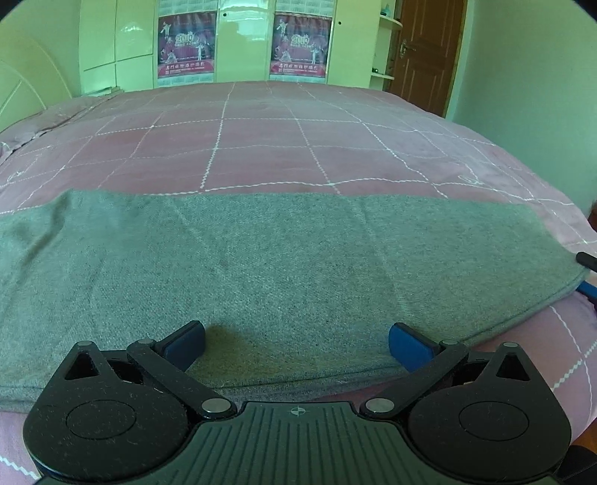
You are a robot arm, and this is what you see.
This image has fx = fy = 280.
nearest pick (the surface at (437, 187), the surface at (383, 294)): The surface at (383, 294).
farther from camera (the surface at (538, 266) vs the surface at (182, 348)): The surface at (538, 266).
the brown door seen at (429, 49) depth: 1.853m.
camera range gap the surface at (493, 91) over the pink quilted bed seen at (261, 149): 1.336m.
